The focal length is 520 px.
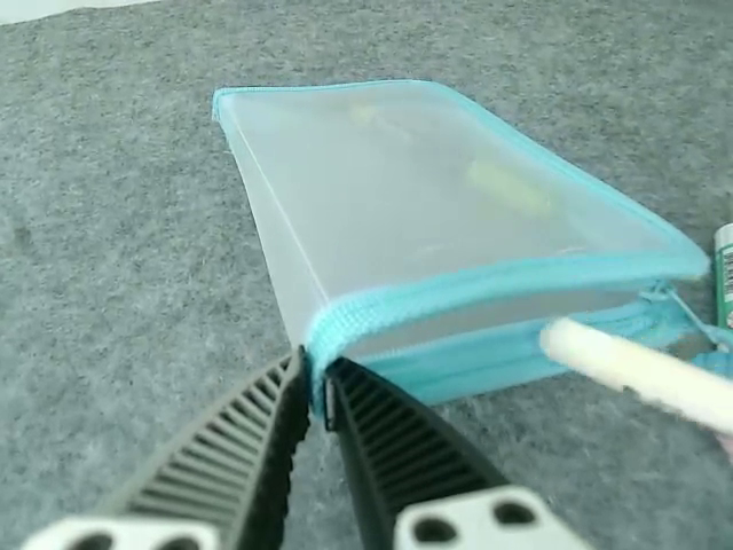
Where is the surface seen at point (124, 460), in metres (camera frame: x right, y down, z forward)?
(-0.087, 0.066, 0.188)

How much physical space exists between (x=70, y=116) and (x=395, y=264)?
20.5 cm

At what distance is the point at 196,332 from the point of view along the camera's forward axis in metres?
0.209

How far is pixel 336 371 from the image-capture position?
119 millimetres

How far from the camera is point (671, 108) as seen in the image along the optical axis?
248 mm

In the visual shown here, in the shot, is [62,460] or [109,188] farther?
[109,188]

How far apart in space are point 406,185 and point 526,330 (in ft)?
0.260

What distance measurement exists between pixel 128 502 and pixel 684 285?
0.210 meters

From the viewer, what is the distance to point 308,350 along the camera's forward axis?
5.00 inches

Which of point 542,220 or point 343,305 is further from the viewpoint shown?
point 542,220

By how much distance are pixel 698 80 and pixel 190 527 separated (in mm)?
294

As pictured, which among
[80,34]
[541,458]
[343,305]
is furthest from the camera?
[80,34]

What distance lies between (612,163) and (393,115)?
0.335ft

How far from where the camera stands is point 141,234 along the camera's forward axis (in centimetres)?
23.3

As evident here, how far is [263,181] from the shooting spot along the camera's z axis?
21.6 cm

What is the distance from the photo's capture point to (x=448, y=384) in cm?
16.7

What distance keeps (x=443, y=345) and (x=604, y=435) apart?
0.071 meters

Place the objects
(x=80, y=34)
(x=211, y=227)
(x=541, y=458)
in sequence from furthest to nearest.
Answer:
(x=80, y=34) → (x=211, y=227) → (x=541, y=458)

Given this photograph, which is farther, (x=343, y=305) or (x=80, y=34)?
(x=80, y=34)

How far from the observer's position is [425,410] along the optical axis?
4.01 inches

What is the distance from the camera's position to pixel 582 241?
0.645 feet

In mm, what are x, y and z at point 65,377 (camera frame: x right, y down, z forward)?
(-117, 39, 203)

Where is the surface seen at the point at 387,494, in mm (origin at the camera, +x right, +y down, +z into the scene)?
(4, 34, 81)
